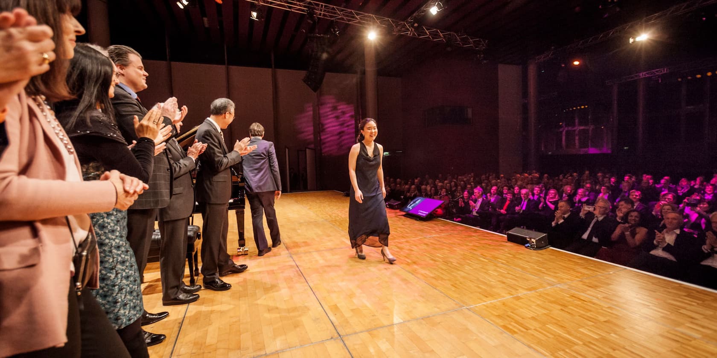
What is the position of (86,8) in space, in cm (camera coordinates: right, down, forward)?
(-588, -369, 674)

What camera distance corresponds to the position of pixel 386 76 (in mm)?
11578

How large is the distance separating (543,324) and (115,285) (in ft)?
7.75

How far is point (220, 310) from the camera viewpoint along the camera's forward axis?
2346 mm

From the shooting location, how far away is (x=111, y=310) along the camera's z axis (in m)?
1.07

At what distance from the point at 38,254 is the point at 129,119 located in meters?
1.12

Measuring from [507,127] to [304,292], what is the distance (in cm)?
990

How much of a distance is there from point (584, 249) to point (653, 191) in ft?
11.7

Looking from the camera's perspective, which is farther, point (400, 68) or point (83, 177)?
point (400, 68)

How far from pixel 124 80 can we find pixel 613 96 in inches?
434

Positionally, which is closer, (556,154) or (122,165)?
(122,165)

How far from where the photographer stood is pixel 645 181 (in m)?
5.75

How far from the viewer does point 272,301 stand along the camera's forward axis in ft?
8.20

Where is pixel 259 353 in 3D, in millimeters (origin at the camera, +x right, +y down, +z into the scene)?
(-578, 1019, 1816)

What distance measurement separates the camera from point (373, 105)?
31.5ft

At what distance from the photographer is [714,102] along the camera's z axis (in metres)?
7.12

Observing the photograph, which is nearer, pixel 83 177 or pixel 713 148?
pixel 83 177

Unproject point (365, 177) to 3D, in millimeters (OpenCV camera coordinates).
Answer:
(80, -21, 3328)

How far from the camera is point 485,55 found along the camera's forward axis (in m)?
9.16

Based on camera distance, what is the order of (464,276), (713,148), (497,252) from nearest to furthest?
(464,276)
(497,252)
(713,148)

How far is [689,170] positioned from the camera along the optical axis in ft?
24.5

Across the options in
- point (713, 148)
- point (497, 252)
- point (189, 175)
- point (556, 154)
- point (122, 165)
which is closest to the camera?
point (122, 165)

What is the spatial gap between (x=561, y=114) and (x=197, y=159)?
10590mm
